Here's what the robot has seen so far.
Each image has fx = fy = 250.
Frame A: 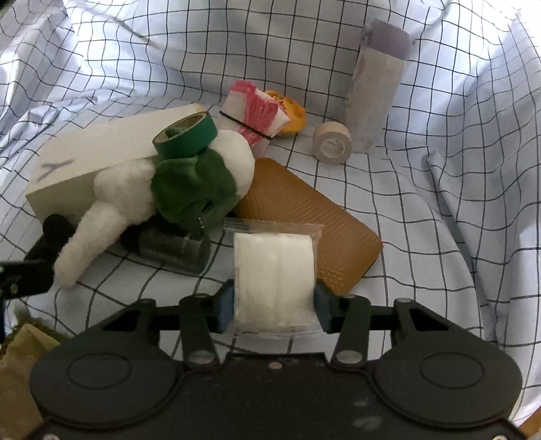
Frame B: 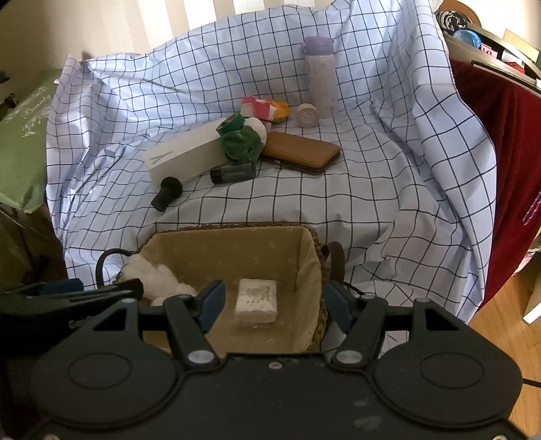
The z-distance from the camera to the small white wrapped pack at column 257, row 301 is 28.5cm.
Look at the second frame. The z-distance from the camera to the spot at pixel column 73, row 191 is 40.4cm.
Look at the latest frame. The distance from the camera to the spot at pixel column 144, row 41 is 48.6cm.
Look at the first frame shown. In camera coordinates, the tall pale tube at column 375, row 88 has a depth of 26.0cm.
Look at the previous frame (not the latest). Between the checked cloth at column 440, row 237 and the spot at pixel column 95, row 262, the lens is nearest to the spot at pixel column 95, row 262.
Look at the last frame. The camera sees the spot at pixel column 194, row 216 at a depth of 33.3cm.
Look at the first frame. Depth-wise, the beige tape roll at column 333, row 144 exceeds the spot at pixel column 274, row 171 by 4.3cm.
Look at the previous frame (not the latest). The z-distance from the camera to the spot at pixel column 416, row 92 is 30.1cm.
